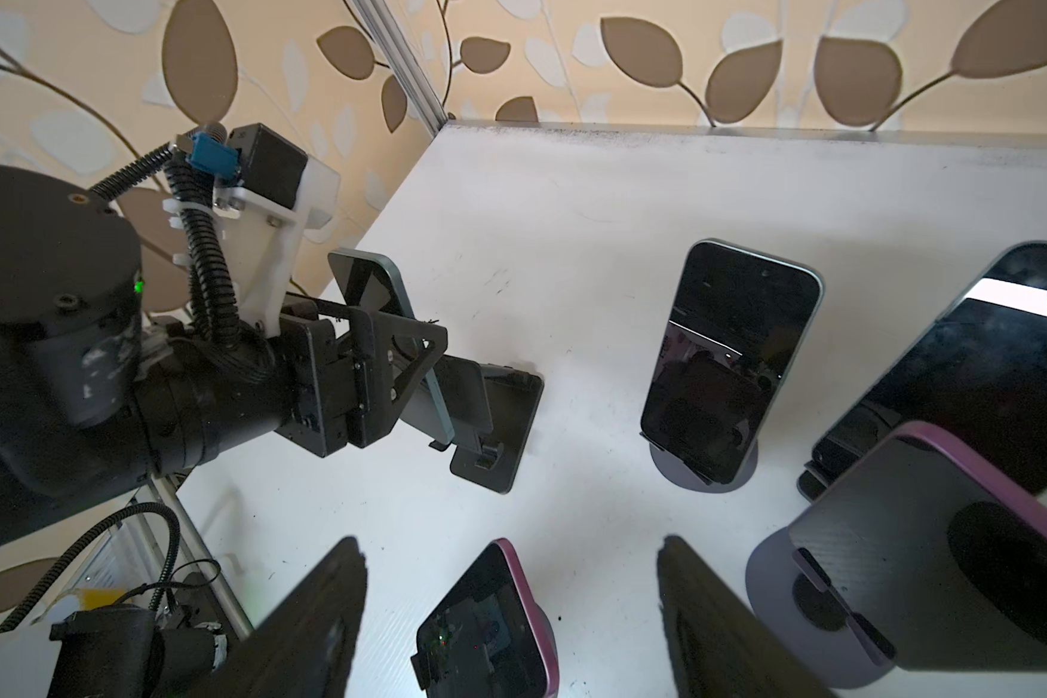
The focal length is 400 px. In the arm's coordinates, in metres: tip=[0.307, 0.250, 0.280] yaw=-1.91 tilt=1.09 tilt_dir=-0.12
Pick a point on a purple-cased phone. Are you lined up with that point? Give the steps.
Purple-cased phone: pixel (534, 617)
Where the gripper would land if lowered vertically: (645, 601)
Gap right in the image ≈ -0.041 m
Gap up in the image ≈ -0.010 m
Image right, in the arm's axes = (cos(yaw), sin(yaw)) = (cos(-1.91), sin(-1.91)) = (-0.333, -0.943)
Image up, in the arm's axes = (-sin(yaw), cos(yaw)) = (0.943, -0.333)
Move = gap right * image right + gap up * image up = -0.041 * (-0.333, -0.943) + (-0.010) * (0.943, -0.333) = (0.004, 0.042) m
Goal = tip + move = (0.307, 0.250) + (0.004, 0.042) = (0.311, 0.292) m
Distance to move = sqrt(0.004^2 + 0.042^2) = 0.042 m
Lined up (within 0.02 m)? 0.042 >= 0.02, so no
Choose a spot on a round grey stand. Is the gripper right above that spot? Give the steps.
Round grey stand: pixel (829, 651)
Where the gripper would land if lowered vertically: (645, 601)
Gap right in the image ≈ 0.107 m
Gap up in the image ≈ -0.025 m
Image right, in the arm's axes = (cos(yaw), sin(yaw)) = (cos(-1.91), sin(-1.91)) = (-0.333, -0.943)
Image up, in the arm's axes = (-sin(yaw), cos(yaw)) = (0.943, -0.333)
Move = gap right * image right + gap up * image up = 0.107 * (-0.333, -0.943) + (-0.025) * (0.943, -0.333) = (-0.059, -0.093) m
Goal = tip + move = (0.307, 0.250) + (-0.059, -0.093) = (0.248, 0.157) m
Distance to move = sqrt((-0.059)^2 + (-0.093)^2) = 0.110 m
Lined up (within 0.02 m)? 0.110 >= 0.02, so no
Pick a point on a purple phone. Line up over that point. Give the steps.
Purple phone: pixel (487, 651)
Where the gripper would land if lowered vertically: (645, 601)
Gap right in the image ≈ -0.081 m
Gap up in the image ≈ -0.026 m
Image right, in the arm's axes = (cos(yaw), sin(yaw)) = (cos(-1.91), sin(-1.91)) = (-0.333, -0.943)
Image up, in the arm's axes = (-sin(yaw), cos(yaw)) = (0.943, -0.333)
Move = gap right * image right + gap up * image up = -0.081 * (-0.333, -0.943) + (-0.026) * (0.943, -0.333) = (0.002, 0.085) m
Goal = tip + move = (0.307, 0.250) + (0.002, 0.085) = (0.309, 0.335) m
Distance to move = sqrt(0.002^2 + 0.085^2) = 0.085 m
Lined up to begin with (within 0.02 m)? 0.085 >= 0.02, so no
